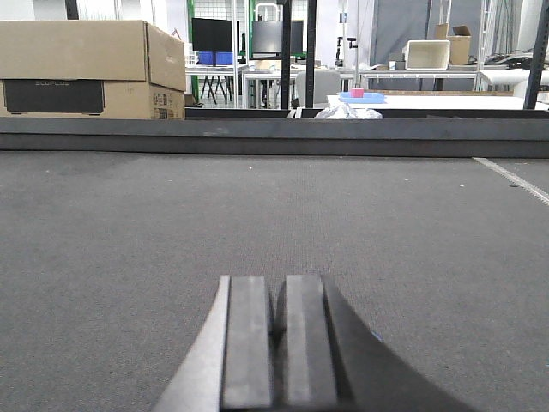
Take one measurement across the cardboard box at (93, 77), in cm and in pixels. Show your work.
True size ~ 20.6 cm
Edges: (93, 21), (93, 115)
Size in pixels = 115 - 21 = 94 px
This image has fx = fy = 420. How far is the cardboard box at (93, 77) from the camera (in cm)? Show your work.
Distance = focal length * true size / size in pixels = 420 * 20.6 / 94 = 92.0 cm
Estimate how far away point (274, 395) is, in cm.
7.7
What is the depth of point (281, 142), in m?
0.952
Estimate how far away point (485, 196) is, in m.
0.691
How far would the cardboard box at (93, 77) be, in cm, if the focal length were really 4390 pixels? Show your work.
Distance = focal length * true size / size in pixels = 4390 * 20.6 / 94 = 962.1 cm
